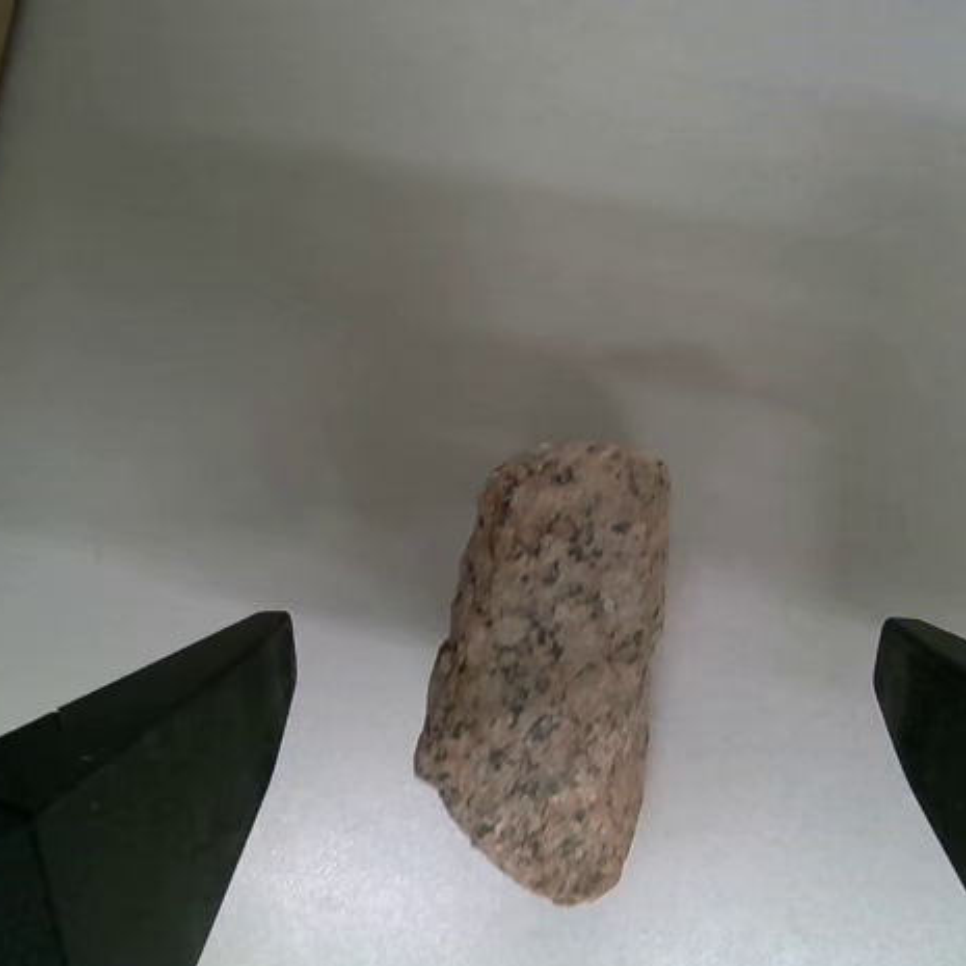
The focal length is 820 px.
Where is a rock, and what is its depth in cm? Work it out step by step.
Pixel: (537, 721)
Edges: (517, 879), (567, 445)
Size in the image = √((567 − 517)² + (879 − 445)²) = 437 px
Physical size ≈ 5.7 cm
Distance from the camera = focal length × physical size / size in the image = 820 × 5.7 / 437 = 10.7 cm
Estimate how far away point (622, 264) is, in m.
0.13
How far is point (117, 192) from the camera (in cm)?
14.1
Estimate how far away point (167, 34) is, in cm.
14.0
